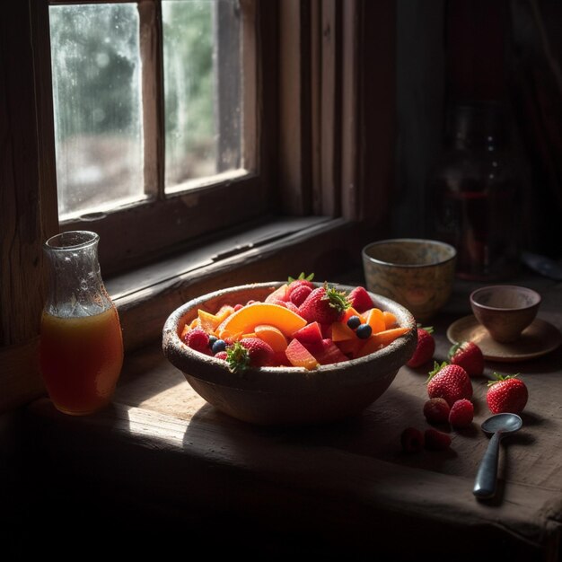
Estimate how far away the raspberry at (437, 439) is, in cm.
112.4
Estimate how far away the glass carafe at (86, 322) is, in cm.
114.6
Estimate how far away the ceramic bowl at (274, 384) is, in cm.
110.2
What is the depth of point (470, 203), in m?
1.801
